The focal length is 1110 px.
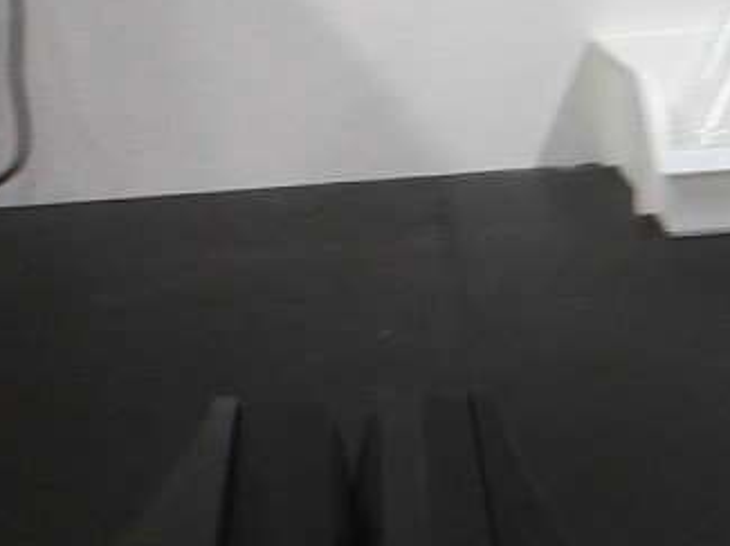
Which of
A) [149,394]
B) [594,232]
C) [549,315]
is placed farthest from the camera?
[594,232]

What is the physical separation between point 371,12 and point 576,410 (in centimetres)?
47.2

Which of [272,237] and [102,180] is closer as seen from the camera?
[272,237]

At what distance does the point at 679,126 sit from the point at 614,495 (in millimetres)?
513

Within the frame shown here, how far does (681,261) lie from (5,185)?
581 millimetres

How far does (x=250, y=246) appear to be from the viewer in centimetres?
82.5

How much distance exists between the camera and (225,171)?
965 millimetres

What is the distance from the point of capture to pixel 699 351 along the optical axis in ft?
1.97

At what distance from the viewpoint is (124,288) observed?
2.510ft

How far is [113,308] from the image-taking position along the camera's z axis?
735mm

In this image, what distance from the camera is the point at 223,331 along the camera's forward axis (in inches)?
26.95

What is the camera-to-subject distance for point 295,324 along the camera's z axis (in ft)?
2.24

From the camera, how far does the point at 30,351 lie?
0.68 m

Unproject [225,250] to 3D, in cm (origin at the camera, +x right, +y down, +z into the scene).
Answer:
(-10.4, -1.7, 82.4)

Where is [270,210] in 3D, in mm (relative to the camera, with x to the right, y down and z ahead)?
(-78, -52, 906)

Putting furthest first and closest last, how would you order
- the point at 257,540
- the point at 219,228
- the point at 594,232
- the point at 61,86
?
1. the point at 61,86
2. the point at 219,228
3. the point at 594,232
4. the point at 257,540

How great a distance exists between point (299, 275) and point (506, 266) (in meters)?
0.14

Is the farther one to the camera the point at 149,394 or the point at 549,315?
the point at 549,315

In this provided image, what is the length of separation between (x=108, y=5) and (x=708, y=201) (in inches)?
19.99

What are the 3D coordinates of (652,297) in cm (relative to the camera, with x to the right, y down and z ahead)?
(17.3, 1.4, 67.4)

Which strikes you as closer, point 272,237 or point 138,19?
point 272,237

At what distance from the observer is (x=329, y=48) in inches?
36.50

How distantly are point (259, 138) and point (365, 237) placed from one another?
0.18 meters
